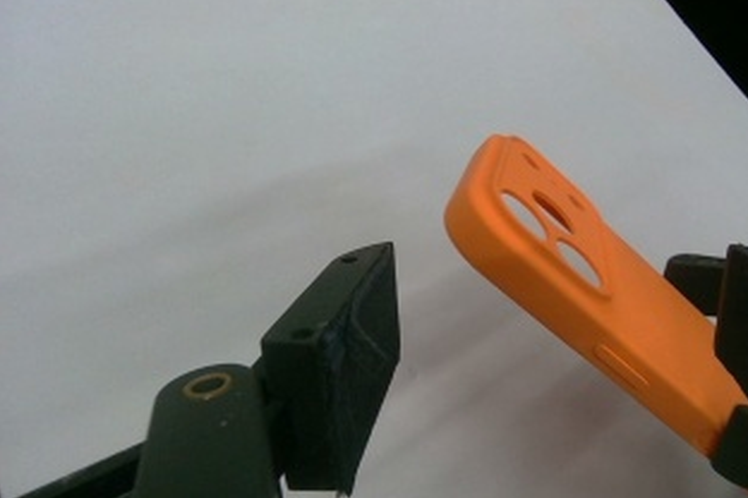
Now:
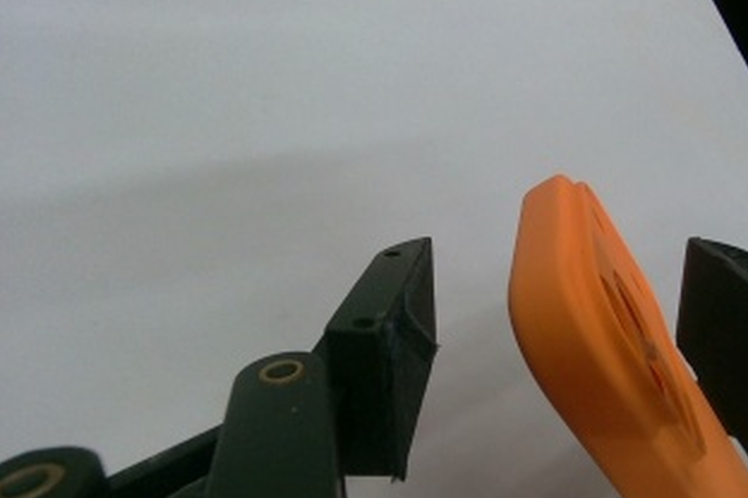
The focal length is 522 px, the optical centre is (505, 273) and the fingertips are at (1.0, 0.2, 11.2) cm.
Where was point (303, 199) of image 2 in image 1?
[295, 223]
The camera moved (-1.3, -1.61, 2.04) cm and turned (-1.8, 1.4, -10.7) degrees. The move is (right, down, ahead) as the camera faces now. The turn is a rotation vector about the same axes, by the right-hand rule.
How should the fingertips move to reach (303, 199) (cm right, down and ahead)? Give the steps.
In image 1: (295, 223)
Lens distortion: small
Corrected for the turn = (295, 223) rotated by (1.8, -1.4, 10.7) degrees = (294, 166)
Shift in y = 166 - 199 = -33 px
Pixels from centre = 166 - 273 = -107 px
Depth = (focal length * move down - pixels from centre * move ahead) / shift = (522 * (-1.61) - (-107) * 2.04) / (-33) = (-840.42 - (-218.28)) / (-33) = -622.14 / (-33) = 18.9 cm
Right of the camera = (x - centre x) * depth / focal length = (303 - 505) * 18.9 / 522 = -7.3 cm
Down from the camera = (y - centre y) * depth / focal length = (199 - 273) * 18.9 / 522 = -2.7 cm
From the fingertips = (right, down, depth) - fingertips = (-7.3, -2.7, 18.9) - (1.0, 0.2, 11.2) = (-8.3, -2.9, 7.7) cm
Would closing now pinch that exact spot? no
